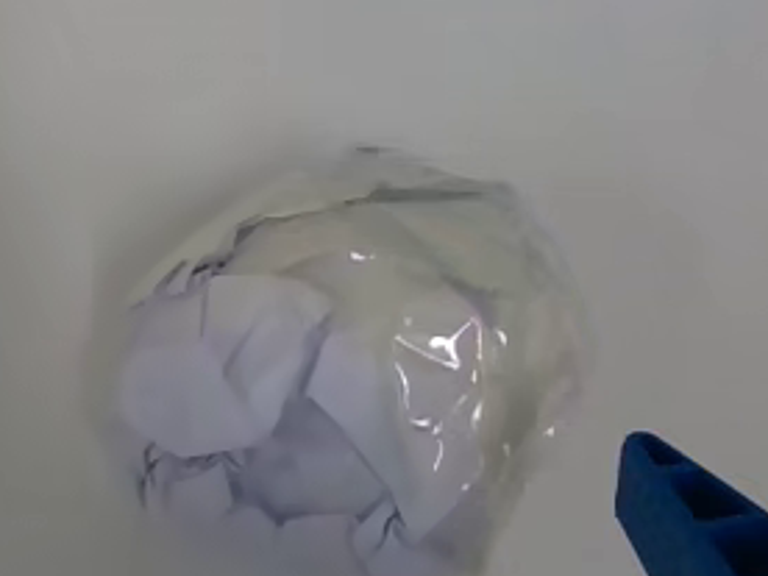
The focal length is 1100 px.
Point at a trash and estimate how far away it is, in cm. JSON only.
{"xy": [340, 377], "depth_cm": 15.5}
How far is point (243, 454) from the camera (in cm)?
15.9
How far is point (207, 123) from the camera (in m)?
0.242
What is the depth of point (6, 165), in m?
0.231
